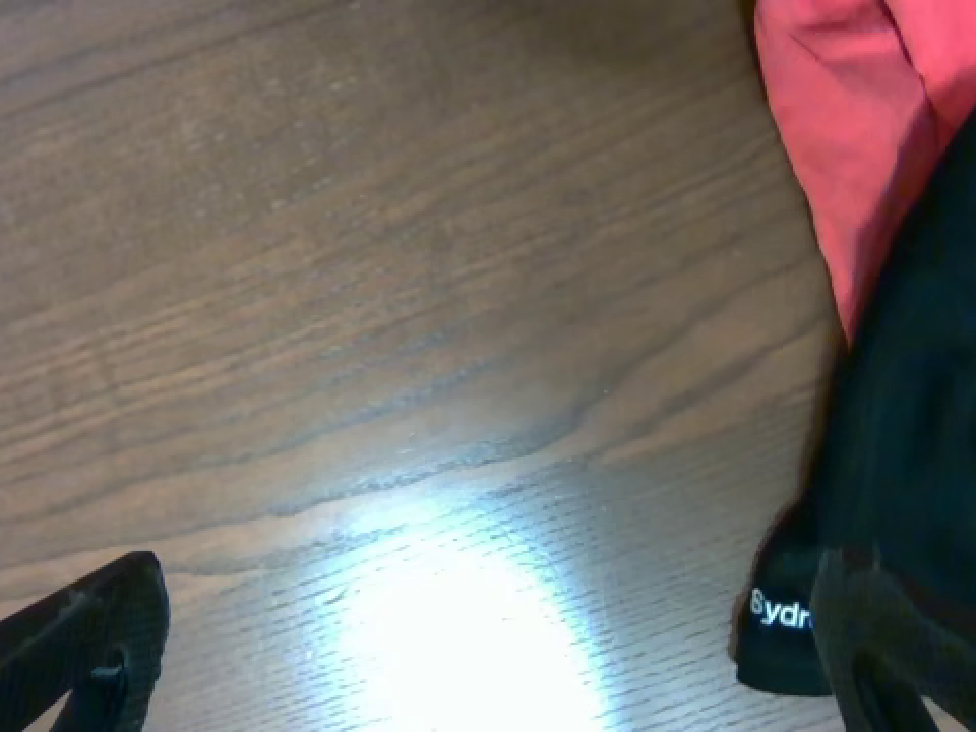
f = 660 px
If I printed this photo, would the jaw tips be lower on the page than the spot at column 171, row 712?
No
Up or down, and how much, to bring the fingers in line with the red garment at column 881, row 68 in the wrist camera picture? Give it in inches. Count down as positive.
-3
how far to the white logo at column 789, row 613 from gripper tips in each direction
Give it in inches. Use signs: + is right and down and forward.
[+5, +5, +5]
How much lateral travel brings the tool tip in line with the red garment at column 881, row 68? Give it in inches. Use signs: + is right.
+5
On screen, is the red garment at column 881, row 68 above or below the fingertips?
Above
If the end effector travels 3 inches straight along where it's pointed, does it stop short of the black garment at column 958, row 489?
Yes
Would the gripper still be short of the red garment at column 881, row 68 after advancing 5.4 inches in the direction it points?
Yes
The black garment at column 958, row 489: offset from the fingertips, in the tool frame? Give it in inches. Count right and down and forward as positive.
[+7, +3, +5]
